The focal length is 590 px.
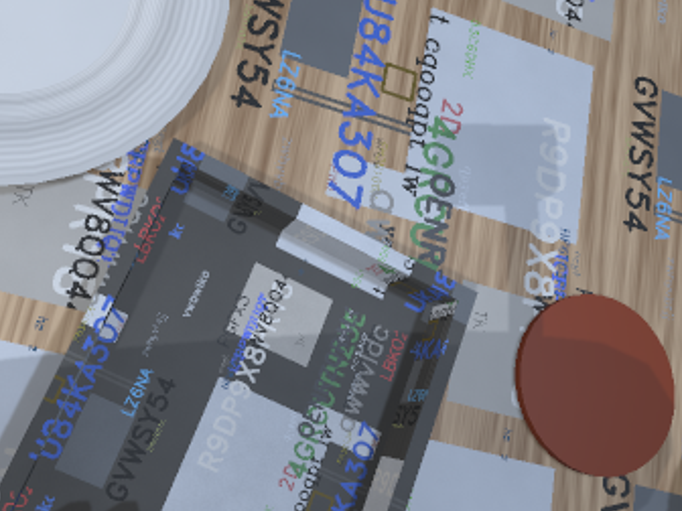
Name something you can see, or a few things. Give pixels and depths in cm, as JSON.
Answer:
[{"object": "coaster", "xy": [595, 386], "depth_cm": 32.7}, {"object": "tray", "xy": [220, 422], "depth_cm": 24.7}]

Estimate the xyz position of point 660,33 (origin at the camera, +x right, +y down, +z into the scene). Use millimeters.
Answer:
(183, -130, 408)

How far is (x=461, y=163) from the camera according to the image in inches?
13.03

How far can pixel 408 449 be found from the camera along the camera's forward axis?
257 millimetres

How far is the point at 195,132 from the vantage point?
0.276 meters

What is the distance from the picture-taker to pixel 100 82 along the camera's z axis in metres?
0.254

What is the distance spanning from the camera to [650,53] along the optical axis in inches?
15.79

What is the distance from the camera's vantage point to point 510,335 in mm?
319

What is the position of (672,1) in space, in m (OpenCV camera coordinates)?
(0.194, -0.152, 0.418)

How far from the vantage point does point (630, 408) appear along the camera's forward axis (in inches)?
13.06

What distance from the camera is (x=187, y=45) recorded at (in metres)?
0.270
